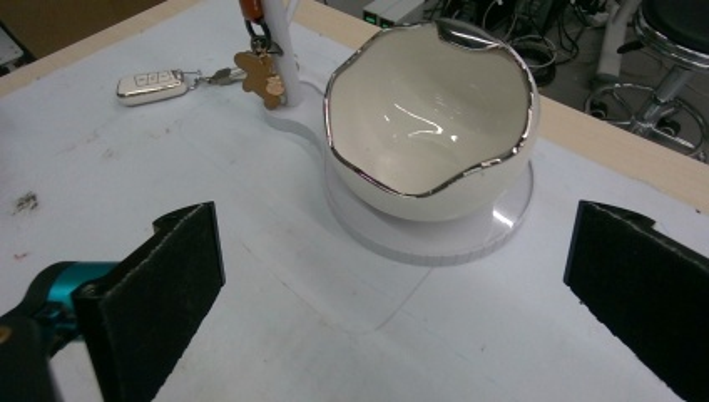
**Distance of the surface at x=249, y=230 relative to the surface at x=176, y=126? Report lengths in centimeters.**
15.2 cm

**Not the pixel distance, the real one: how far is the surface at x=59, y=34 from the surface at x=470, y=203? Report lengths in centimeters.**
195.2 cm

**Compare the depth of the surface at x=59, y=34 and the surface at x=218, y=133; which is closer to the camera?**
the surface at x=218, y=133

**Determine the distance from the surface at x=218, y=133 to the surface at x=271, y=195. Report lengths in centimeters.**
9.7 cm

